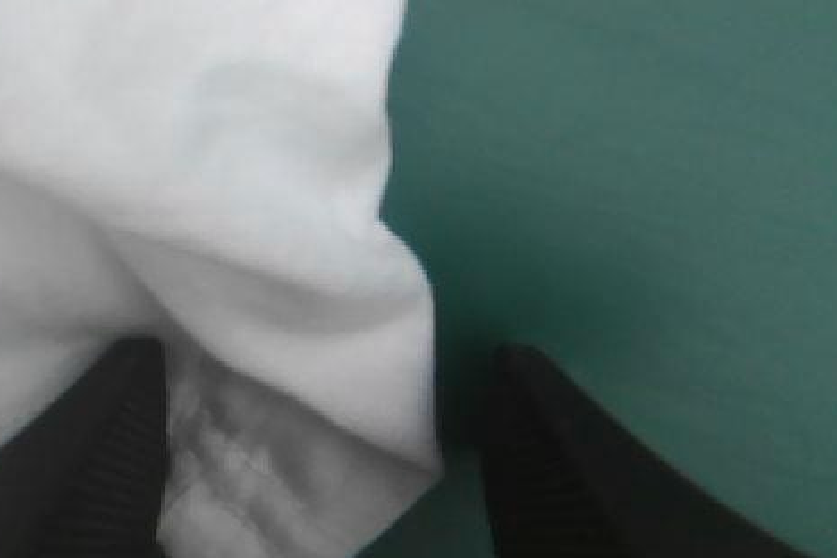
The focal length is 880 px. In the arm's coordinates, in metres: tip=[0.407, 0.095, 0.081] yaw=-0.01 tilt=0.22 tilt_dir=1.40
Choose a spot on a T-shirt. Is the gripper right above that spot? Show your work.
T-shirt: pixel (283, 503)
Spot straight below the gripper: (324, 405)
Gap right in the image ≈ -0.006 m
Gap up in the image ≈ -0.014 m
Image right, in the arm's axes = (cos(yaw), sin(yaw)) = (cos(-0.01), sin(-0.01)) = (1.000, -0.010)
Image up, in the arm's axes = (-sin(yaw), cos(yaw)) = (0.010, 1.000)
Move = gap right × image right + gap up × image up = -0.006 × (1.000, -0.010) + (-0.014) × (0.010, 1.000) = (-0.006, -0.014) m
New position = tip + move = (0.407, 0.095) + (-0.006, -0.014) = (0.401, 0.081) m
Distance to move = √((-0.006)² + (-0.014)²) = 0.015 m
Lined up (within 0.02 m)? 0.015 < 0.02, so yes
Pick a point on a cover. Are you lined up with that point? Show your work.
Cover: pixel (174, 18)
Spot straight below the gripper: (324, 405)
Gap right in the image ≈ -0.020 m
Gap up in the image ≈ 0.052 m
Image right, in the arm's axes = (cos(yaw), sin(yaw)) = (cos(-0.01), sin(-0.01)) = (1.000, -0.010)
Image up, in the arm's axes = (-sin(yaw), cos(yaw)) = (0.010, 1.000)
Move = gap right × image right + gap up × image up = -0.020 × (1.000, -0.010) + 0.052 × (0.010, 1.000) = (-0.019, 0.052) m
New position = tip + move = (0.407, 0.095) + (-0.019, 0.052) = (0.388, 0.147) m
Distance to move = √((-0.019)² + 0.052²) = 0.055 m
Lined up (within 0.02 m)? 0.055 ≥ 0.02, so no
